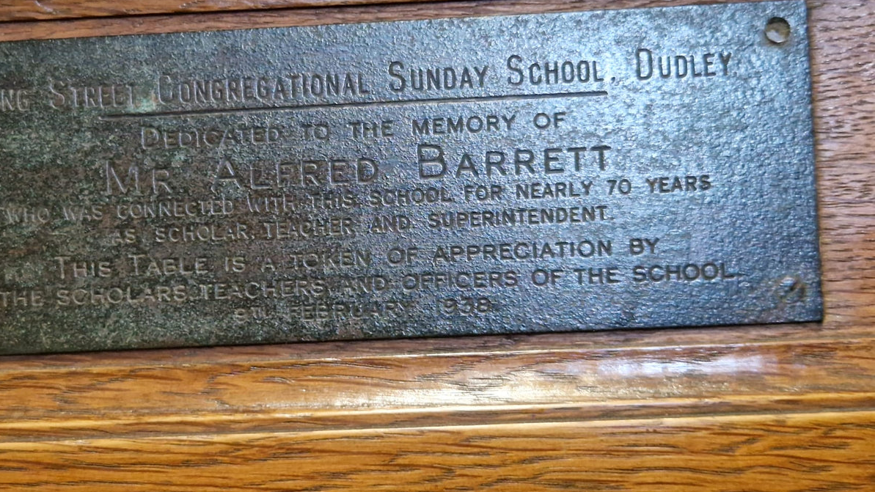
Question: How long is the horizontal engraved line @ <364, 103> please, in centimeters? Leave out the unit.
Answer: 11.2

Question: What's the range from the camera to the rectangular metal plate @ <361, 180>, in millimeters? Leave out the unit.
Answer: 271

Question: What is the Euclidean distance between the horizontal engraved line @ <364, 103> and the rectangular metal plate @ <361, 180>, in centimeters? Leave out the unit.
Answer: 1.7

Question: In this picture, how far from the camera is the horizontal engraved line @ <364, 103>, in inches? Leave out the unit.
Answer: 10.7

